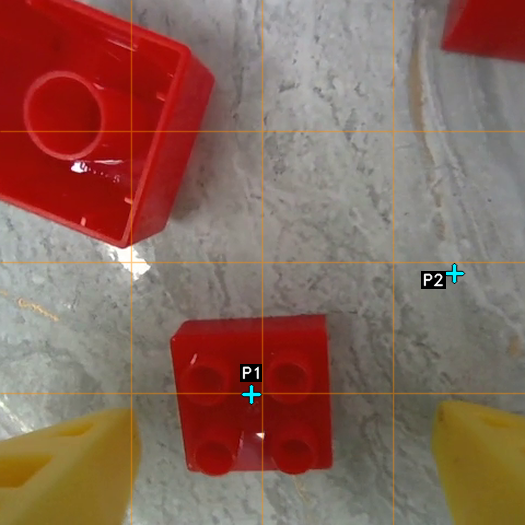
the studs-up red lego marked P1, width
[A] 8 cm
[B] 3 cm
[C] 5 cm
[B] 3 cm
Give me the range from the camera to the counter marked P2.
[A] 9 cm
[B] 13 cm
[A] 9 cm
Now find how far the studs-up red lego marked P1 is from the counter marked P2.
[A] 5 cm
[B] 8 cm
[A] 5 cm
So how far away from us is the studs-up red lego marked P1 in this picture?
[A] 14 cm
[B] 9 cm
[B] 9 cm
